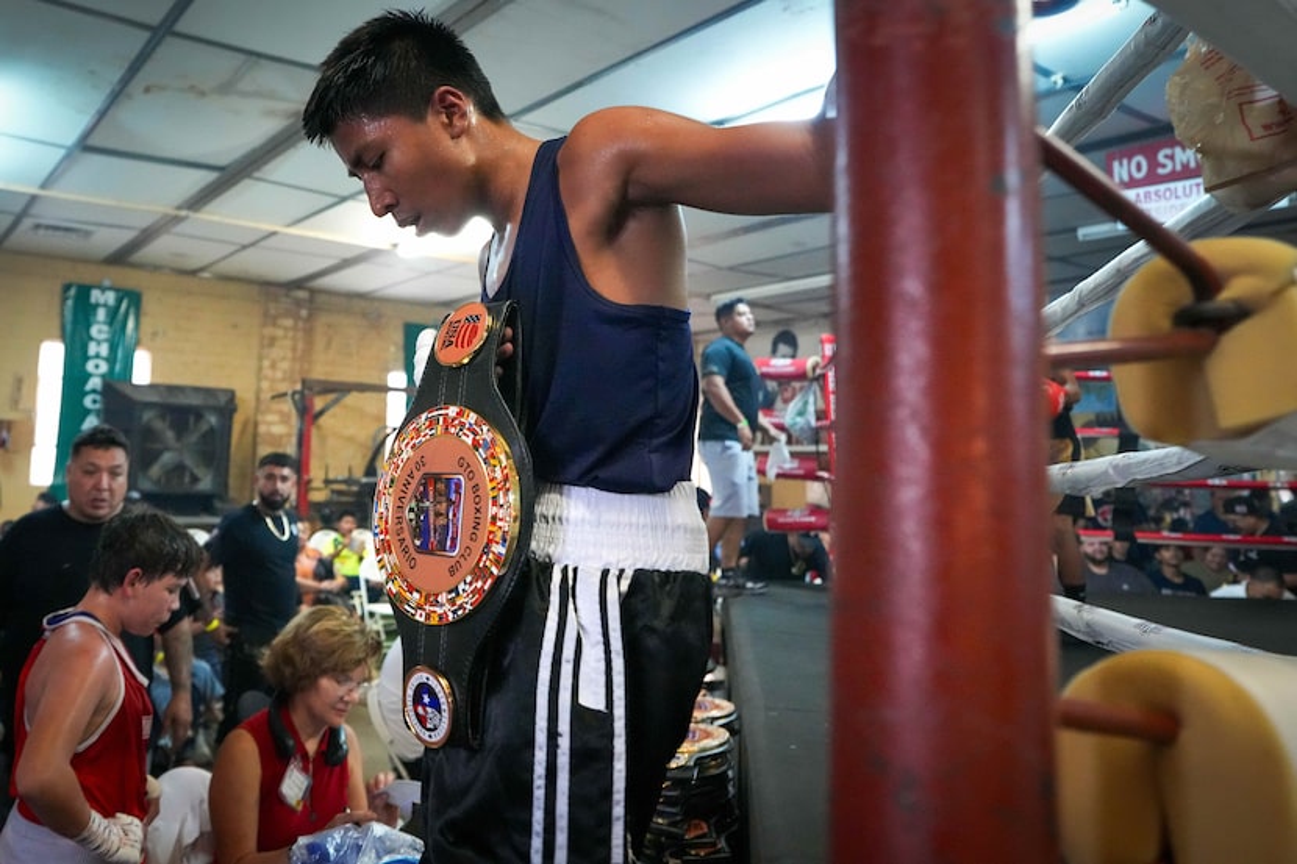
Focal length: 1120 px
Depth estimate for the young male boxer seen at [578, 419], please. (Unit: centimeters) 120.0 cm
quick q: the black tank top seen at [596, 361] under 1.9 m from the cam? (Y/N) Y
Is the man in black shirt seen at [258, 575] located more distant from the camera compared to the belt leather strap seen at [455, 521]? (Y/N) Y
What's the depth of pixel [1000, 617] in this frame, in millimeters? 570 mm
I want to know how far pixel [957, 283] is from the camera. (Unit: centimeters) 58.2 cm
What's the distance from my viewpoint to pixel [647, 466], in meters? 1.206 m
